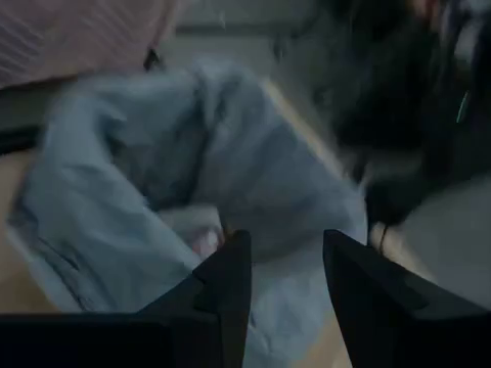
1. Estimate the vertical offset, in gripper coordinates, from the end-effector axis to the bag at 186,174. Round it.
It's 5 cm down in the gripper's frame.
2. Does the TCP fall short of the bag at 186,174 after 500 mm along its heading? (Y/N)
N
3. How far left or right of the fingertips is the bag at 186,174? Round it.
Roughly 9 cm to the left.
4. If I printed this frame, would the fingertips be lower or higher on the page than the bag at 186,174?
In the frame, the fingertips appear lower than the bag at 186,174.
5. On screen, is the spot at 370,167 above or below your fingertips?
The spot at 370,167 appears above the fingertips in the image.
